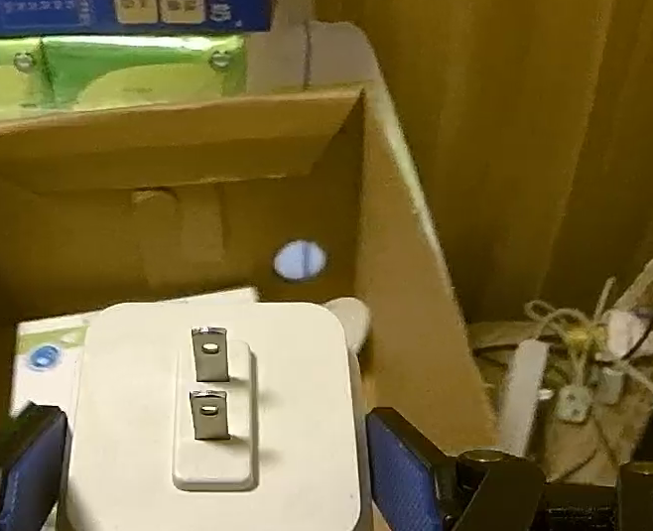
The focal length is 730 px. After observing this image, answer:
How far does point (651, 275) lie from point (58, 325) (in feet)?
2.156

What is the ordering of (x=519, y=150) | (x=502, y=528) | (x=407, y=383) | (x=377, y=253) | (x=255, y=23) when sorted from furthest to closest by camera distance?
1. (x=519, y=150)
2. (x=255, y=23)
3. (x=377, y=253)
4. (x=407, y=383)
5. (x=502, y=528)

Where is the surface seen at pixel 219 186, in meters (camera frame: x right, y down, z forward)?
(-0.047, -0.035, 0.325)

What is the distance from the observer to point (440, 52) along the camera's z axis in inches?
26.46

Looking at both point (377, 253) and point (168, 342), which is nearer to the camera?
point (168, 342)

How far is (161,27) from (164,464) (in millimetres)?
351

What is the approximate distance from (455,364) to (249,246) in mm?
160

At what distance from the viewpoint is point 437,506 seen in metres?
0.098

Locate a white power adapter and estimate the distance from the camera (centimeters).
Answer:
[213,431], 11.6 centimeters

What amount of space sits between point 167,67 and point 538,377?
44.2 cm

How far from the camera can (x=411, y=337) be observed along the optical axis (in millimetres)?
272

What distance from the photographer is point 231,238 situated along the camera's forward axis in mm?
348

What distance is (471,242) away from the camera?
2.775 feet

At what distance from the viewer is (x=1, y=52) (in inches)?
16.59

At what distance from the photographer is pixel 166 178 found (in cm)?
31.6

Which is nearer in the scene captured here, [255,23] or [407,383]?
[407,383]

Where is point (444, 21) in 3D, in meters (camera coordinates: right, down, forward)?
(0.112, -0.221, 0.651)

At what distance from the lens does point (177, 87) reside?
42.7cm
